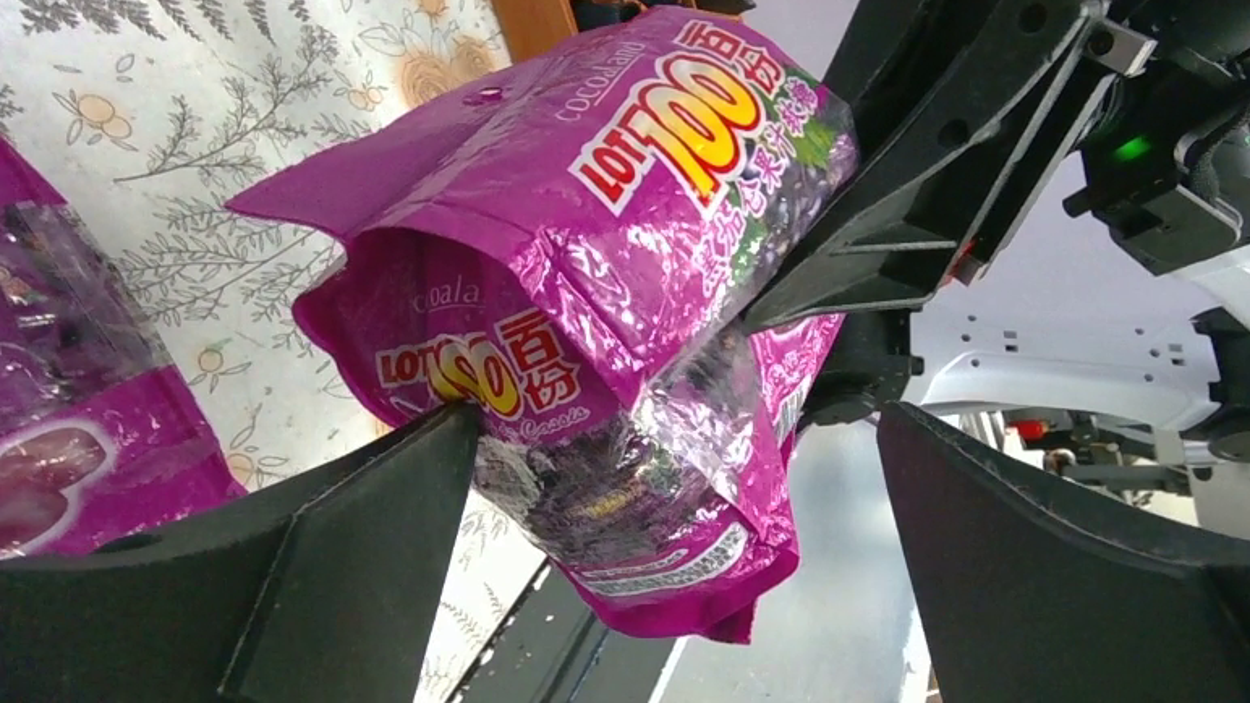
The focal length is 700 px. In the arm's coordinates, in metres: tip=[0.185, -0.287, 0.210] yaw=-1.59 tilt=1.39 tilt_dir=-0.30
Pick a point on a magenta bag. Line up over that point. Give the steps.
Magenta bag: at (573, 209)
Where the gripper would land: (225, 479)
Gap right in the picture ≈ -0.043 m (as if seen from straight overhead; perspective puts the point's pixel right of the landing spot)
Gap up in the picture ≈ 0.026 m
Picture right, in the arm's axes = (cos(yaw), sin(yaw)) = (cos(-1.59), sin(-1.59)) = (-0.019, -1.000)
Picture up, in the arm's axes = (-sin(yaw), cos(yaw)) = (1.000, -0.019)
Move = gap right × picture right + gap up × picture up = -0.043 × (-0.019, -1.000) + 0.026 × (1.000, -0.019) = (0.027, 0.043) m
Goal = tip + move = (0.185, -0.287) + (0.027, 0.043) = (0.212, -0.244) m
Distance to move = √(0.027² + 0.043²) = 0.051 m
Lined up to begin with (within 0.02 m)? 0.051 ≥ 0.02, so no
